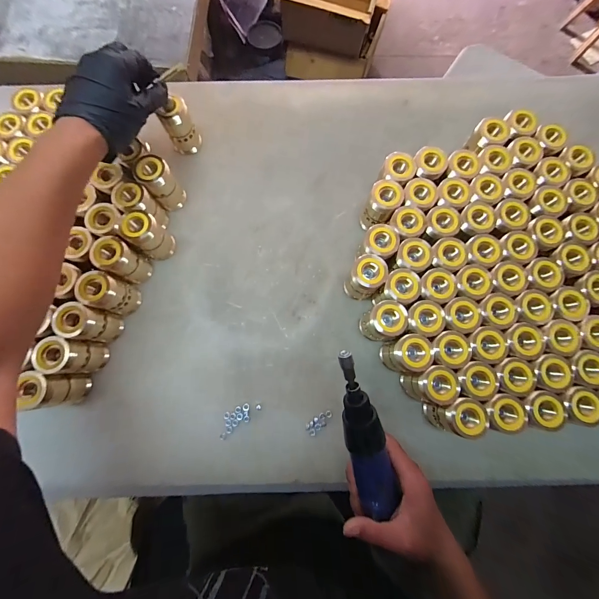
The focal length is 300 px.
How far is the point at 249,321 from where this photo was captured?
0.405 m

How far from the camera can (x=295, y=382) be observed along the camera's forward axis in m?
0.386

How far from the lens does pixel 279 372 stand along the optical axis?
1.274 feet

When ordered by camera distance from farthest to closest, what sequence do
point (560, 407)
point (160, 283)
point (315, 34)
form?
point (315, 34) → point (160, 283) → point (560, 407)

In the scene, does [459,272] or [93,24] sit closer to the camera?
[459,272]

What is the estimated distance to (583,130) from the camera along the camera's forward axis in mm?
516

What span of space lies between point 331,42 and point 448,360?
138.9 cm

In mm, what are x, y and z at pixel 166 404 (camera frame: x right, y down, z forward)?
(-169, 134, 382)

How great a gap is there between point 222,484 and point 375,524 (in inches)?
7.09

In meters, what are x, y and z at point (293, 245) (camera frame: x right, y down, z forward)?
(-0.009, -0.078, 0.436)

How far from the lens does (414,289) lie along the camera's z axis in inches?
13.50

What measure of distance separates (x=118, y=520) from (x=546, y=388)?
0.690m

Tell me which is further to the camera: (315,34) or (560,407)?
(315,34)

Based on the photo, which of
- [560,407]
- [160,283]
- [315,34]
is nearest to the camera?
[560,407]

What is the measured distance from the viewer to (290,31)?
47.13 inches

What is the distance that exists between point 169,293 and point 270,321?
14.3 centimetres

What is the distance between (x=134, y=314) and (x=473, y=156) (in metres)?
0.491

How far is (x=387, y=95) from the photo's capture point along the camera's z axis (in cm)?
47.6

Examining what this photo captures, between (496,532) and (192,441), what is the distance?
1711mm

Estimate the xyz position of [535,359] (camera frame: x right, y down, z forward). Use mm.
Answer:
(262, 66, 332)

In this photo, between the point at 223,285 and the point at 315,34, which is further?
the point at 315,34

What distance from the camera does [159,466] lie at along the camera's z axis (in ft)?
1.195

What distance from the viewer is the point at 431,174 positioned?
39.1 centimetres
